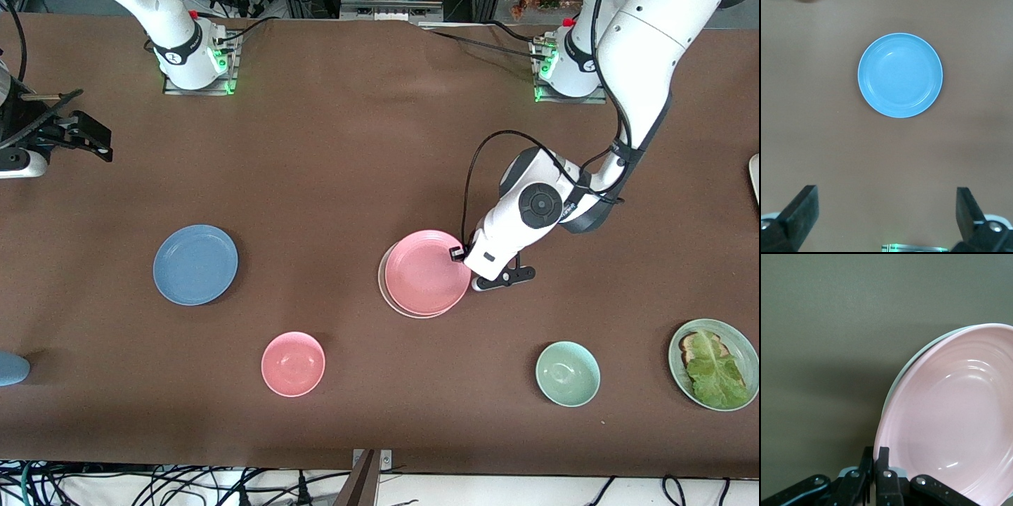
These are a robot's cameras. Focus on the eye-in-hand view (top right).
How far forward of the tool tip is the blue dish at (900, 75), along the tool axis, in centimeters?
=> around 41.6 cm
